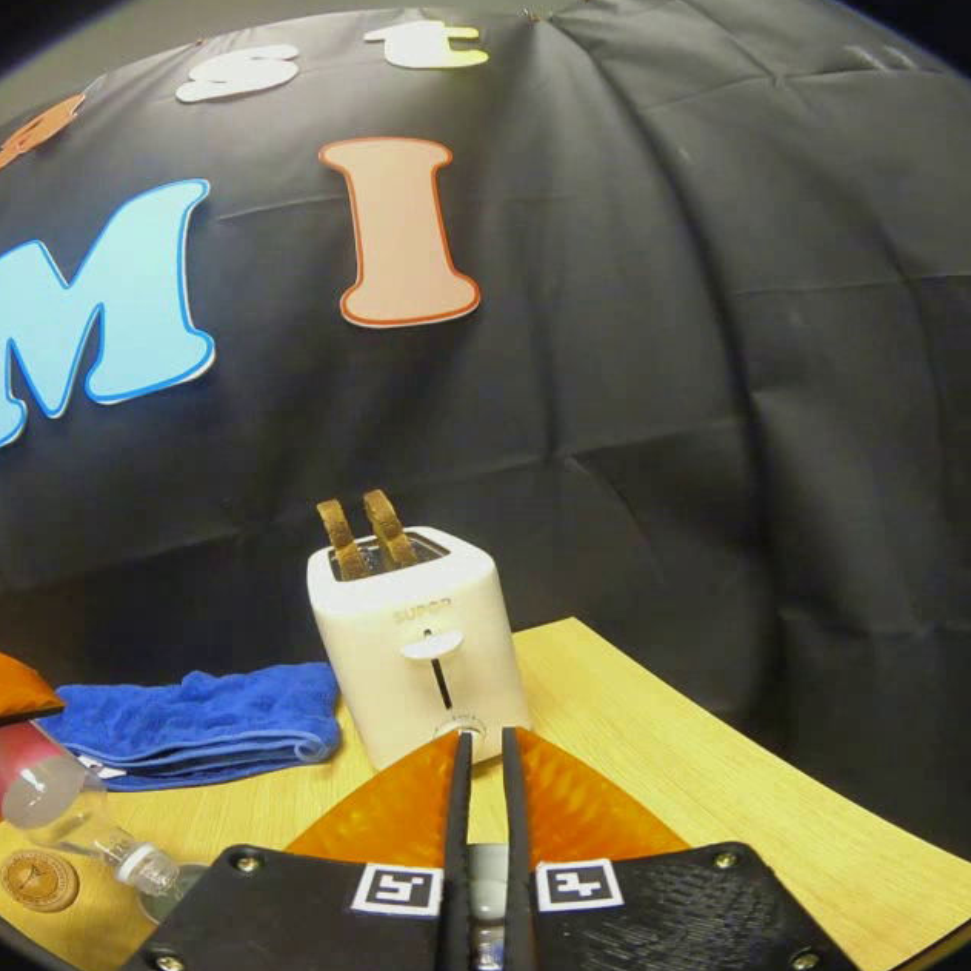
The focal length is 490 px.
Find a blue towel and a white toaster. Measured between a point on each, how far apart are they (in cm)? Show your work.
Blue towel: pixel (208, 730), depth: about 35.1 cm
White toaster: pixel (413, 627), depth: about 28.7 cm
Difference in the image plane: about 24.0 cm
Depth difference = 35.1 - 28.7 = 6.4 cm
Distance = sqrt(difference in the image plane^2 + depth difference^2) = sqrt(24.0^2 + 6.4^2) = 24.8 cm
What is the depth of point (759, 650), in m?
0.483
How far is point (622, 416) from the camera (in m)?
0.541
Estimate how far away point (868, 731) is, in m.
0.336
